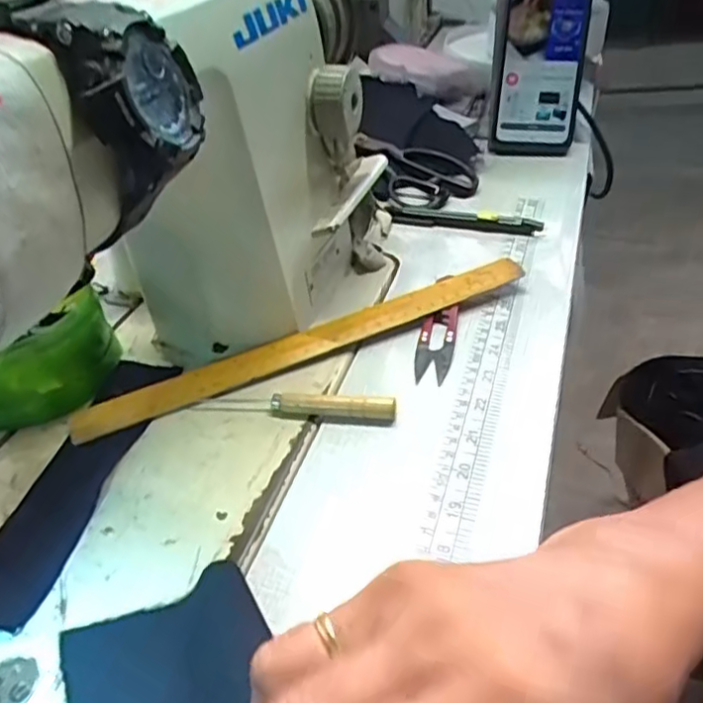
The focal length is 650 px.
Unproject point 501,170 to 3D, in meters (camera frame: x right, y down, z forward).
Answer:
(0.142, -0.171, 0.611)

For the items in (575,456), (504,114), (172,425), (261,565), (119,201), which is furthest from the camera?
(575,456)

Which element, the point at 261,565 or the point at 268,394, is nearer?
the point at 261,565

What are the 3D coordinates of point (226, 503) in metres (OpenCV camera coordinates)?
(-0.064, 0.077, 0.328)

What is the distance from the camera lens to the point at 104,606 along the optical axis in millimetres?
289

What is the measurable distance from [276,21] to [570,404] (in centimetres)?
137.3

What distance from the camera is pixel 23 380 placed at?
38.2 cm

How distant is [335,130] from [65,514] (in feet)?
0.889

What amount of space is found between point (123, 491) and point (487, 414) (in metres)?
0.202

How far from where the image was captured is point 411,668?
0.470 ft

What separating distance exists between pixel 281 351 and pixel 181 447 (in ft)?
0.289

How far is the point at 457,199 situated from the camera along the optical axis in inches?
22.00

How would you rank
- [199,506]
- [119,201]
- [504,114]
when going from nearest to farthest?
[119,201], [199,506], [504,114]

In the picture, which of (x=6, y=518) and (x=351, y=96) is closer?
(x=6, y=518)

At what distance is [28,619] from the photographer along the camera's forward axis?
0.938 ft

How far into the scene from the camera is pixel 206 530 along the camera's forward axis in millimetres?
316

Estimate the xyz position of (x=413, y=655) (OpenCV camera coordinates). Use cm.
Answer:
(1.4, 6.8, 14.5)

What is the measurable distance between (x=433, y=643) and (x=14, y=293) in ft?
0.558

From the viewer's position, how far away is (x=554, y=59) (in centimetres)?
58.2

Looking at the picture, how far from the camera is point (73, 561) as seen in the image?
0.308m

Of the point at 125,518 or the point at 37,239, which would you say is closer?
the point at 37,239

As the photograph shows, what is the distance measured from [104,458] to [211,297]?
11.2cm

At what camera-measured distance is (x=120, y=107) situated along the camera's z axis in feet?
0.729
